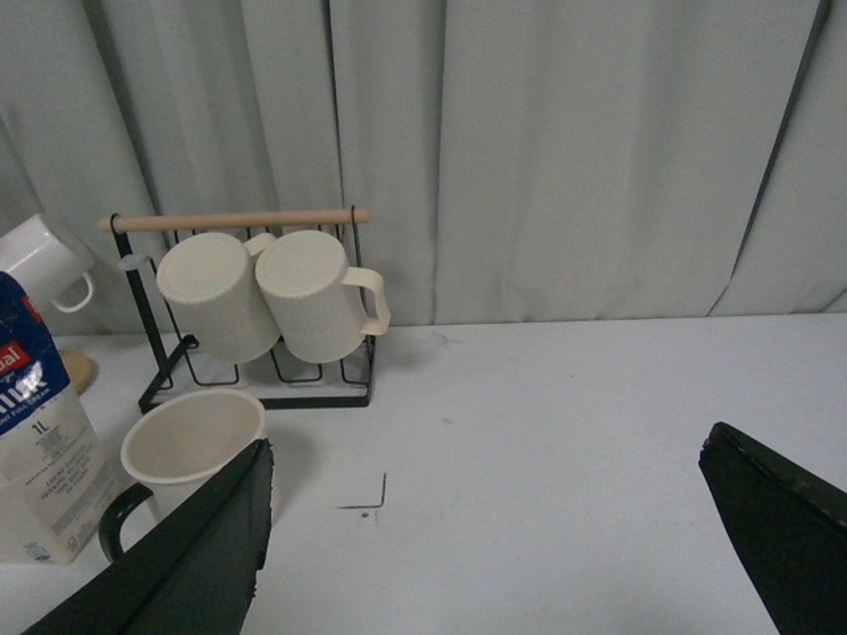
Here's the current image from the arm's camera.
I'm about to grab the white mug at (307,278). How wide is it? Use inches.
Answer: 3.5
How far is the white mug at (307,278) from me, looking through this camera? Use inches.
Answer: 16.5
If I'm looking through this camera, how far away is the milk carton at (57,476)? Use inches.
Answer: 13.9
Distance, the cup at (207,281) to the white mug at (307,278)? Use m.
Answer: 0.080
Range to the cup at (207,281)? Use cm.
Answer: 41.7
